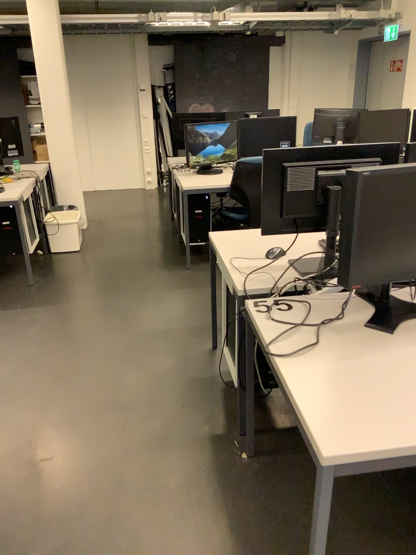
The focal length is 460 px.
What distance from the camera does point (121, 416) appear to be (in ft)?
7.32

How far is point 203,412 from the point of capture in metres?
2.25

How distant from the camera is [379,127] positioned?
4.52 meters

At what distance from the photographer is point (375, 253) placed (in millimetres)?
1433

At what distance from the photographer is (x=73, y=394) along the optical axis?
94.3 inches

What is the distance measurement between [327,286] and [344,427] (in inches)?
30.8

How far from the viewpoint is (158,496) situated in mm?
1784

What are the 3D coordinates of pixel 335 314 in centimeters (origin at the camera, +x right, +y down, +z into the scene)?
(45, 15, 159)

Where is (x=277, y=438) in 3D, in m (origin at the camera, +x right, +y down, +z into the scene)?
(0.32, 0.76, 2.10)

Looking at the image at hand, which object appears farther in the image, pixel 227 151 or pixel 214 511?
pixel 227 151

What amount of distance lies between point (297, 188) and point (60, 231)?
3.23 meters

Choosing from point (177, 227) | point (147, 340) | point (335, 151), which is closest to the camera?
point (335, 151)

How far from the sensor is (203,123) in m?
4.11

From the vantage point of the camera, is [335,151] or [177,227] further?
[177,227]

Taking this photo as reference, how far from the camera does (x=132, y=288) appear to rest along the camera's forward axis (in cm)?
365

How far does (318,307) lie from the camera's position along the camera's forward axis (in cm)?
164

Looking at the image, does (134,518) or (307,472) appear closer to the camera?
(134,518)

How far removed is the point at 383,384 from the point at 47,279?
126 inches

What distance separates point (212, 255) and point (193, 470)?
120cm

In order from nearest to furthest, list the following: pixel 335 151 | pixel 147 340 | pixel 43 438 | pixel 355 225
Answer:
pixel 355 225, pixel 335 151, pixel 43 438, pixel 147 340

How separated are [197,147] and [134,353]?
2.17 m

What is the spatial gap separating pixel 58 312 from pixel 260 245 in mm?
1705

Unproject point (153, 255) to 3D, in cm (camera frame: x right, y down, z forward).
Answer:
(-50, -15, 431)
